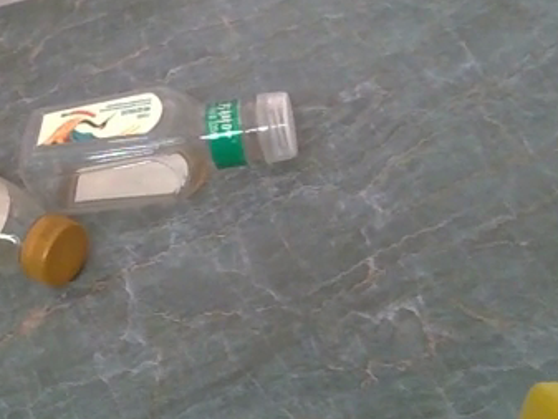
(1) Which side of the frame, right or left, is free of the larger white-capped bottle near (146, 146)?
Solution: right
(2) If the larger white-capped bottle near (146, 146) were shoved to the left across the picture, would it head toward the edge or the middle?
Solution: the edge
